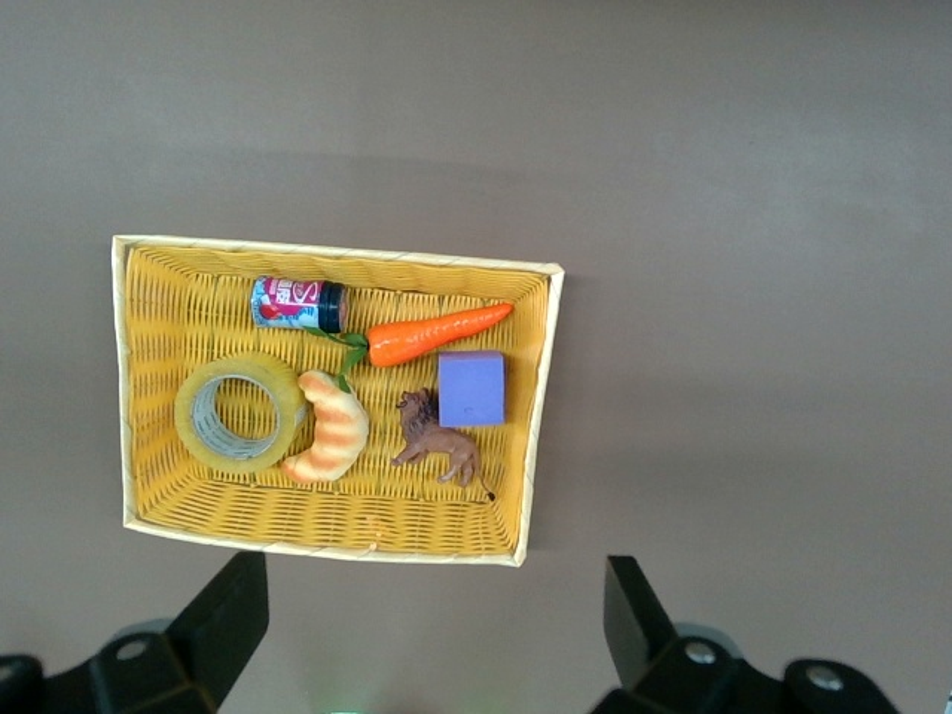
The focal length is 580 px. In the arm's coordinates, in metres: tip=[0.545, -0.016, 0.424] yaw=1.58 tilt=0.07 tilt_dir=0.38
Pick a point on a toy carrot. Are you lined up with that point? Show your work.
Toy carrot: pixel (391, 342)
Going straight down, the gripper lands at: (453, 344)
Offset right in the image ≈ -0.058 m
Offset up in the image ≈ 0.007 m
Image right, in the arm's axes = (cos(yaw), sin(yaw)) = (cos(1.58), sin(1.58)) = (-0.009, 1.000)
Image up, in the arm's axes = (-sin(yaw), cos(yaw)) = (-1.000, -0.009)
Move = offset right × image right + offset up × image up = -0.058 × (-0.009, 1.000) + 0.007 × (-1.000, -0.009) = (-0.006, -0.058) m
Target = tip + move = (0.545, -0.016) + (-0.006, -0.058) = (0.539, -0.074) m
Length of the move = √((-0.006)² + (-0.058)²) = 0.058 m
Lined up (within 0.02 m)? 0.058 ≥ 0.02, so no
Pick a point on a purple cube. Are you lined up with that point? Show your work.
Purple cube: pixel (470, 375)
Going straight down, the gripper lands at: (453, 344)
Offset right in the image ≈ 0.015 m
Offset up in the image ≈ -0.021 m
Image right, in the arm's axes = (cos(yaw), sin(yaw)) = (cos(1.58), sin(1.58)) = (-0.009, 1.000)
Image up, in the arm's axes = (-sin(yaw), cos(yaw)) = (-1.000, -0.009)
Move = offset right × image right + offset up × image up = 0.015 × (-0.009, 1.000) + (-0.021) × (-1.000, -0.009) = (0.021, 0.015) m
Target = tip + move = (0.545, -0.016) + (0.021, 0.015) = (0.566, -0.001) m
Length of the move = √(0.021² + 0.015²) = 0.026 m
Lined up (within 0.02 m)? 0.026 ≥ 0.02, so no
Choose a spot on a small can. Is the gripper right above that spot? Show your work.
Small can: pixel (283, 304)
Going straight down, the gripper lands at: (453, 344)
Offset right in the image ≈ -0.152 m
Offset up in the image ≈ 0.046 m
Image right, in the arm's axes = (cos(yaw), sin(yaw)) = (cos(1.58), sin(1.58)) = (-0.009, 1.000)
Image up, in the arm's axes = (-sin(yaw), cos(yaw)) = (-1.000, -0.009)
Move = offset right × image right + offset up × image up = -0.152 × (-0.009, 1.000) + 0.046 × (-1.000, -0.009) = (-0.045, -0.152) m
Target = tip + move = (0.545, -0.016) + (-0.045, -0.152) = (0.500, -0.168) m
Length of the move = √((-0.045)² + (-0.152)²) = 0.159 m
Lined up (within 0.02 m)? 0.159 ≥ 0.02, so no
